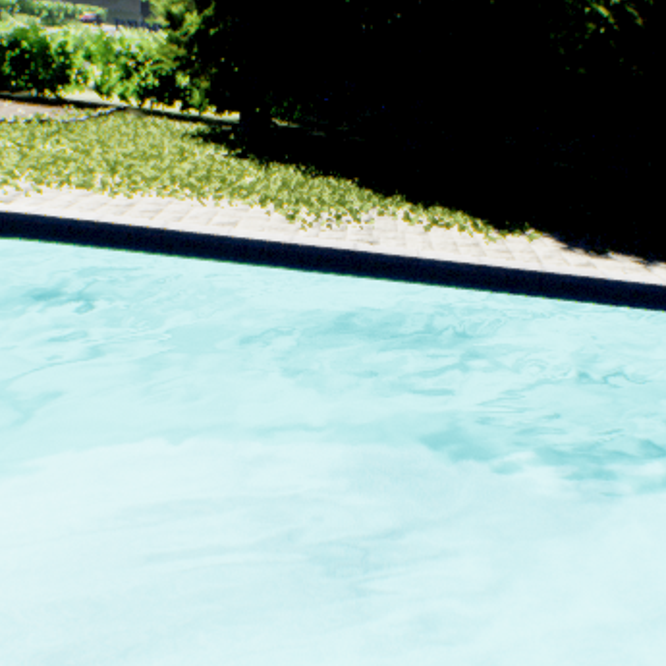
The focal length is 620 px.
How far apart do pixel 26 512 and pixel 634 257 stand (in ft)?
29.3

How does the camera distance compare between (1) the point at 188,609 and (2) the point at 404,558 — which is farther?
(2) the point at 404,558

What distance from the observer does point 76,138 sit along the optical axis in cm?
1286

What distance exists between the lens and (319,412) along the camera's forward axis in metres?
9.19

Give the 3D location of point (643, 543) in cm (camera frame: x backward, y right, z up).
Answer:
(-713, 367, -248)

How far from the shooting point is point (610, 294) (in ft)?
26.7

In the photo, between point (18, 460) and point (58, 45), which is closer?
point (18, 460)

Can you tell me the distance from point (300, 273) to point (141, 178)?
3888 mm

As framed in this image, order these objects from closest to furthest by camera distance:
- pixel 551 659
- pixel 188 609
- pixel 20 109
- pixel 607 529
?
pixel 551 659
pixel 188 609
pixel 607 529
pixel 20 109

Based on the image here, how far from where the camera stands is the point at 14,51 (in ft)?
56.6

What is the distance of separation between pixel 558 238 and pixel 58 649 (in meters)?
8.53

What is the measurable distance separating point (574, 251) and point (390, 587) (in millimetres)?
5583

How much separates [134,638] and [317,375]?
13.6 feet

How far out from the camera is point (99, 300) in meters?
8.61

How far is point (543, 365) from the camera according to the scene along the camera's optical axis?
28.4 feet

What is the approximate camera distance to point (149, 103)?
19511 millimetres

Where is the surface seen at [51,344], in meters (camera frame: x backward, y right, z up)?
(-8.95, -4.00, -0.17)

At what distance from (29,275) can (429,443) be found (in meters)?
5.97

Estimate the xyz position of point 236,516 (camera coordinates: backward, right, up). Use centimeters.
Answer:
(-736, -113, -218)

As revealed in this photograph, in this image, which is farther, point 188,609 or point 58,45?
point 58,45

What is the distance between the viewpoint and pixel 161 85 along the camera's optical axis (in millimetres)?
17490

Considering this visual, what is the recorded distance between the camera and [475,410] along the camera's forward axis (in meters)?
9.02

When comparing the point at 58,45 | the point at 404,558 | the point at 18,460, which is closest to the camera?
the point at 404,558
